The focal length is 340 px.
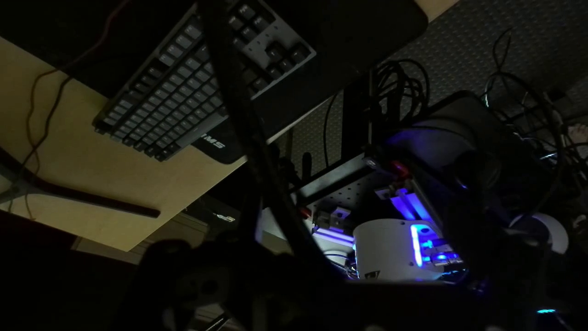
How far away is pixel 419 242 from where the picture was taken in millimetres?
648

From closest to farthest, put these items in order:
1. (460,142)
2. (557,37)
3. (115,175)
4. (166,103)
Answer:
1. (166,103)
2. (460,142)
3. (115,175)
4. (557,37)

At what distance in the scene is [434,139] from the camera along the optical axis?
0.538 metres

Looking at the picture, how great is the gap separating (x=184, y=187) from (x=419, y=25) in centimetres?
53.2

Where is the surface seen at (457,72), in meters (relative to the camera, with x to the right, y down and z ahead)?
(0.618, -0.356, 1.273)

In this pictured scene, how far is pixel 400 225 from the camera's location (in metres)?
0.649

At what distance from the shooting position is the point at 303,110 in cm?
48.3

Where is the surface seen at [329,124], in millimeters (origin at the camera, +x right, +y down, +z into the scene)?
(170, -203, 1622)

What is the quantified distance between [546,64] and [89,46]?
4.643 feet

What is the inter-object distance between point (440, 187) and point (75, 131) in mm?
648

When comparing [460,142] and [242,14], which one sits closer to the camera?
[242,14]

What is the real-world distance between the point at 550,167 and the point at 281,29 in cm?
57.2

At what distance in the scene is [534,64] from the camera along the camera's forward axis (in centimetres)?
121.0

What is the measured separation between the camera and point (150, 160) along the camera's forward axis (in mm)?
632

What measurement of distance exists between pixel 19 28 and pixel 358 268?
2.096 feet

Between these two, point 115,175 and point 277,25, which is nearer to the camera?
point 277,25

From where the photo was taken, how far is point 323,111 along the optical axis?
1.559 meters

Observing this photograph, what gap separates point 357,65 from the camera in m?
0.413

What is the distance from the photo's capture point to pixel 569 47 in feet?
3.760

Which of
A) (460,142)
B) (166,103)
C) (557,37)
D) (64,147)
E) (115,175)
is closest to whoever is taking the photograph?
(166,103)

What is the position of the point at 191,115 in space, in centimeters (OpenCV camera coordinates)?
(-14.7, -7.4, 48.2)

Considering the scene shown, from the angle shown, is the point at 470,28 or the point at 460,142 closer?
the point at 460,142

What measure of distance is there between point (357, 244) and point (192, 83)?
438 millimetres
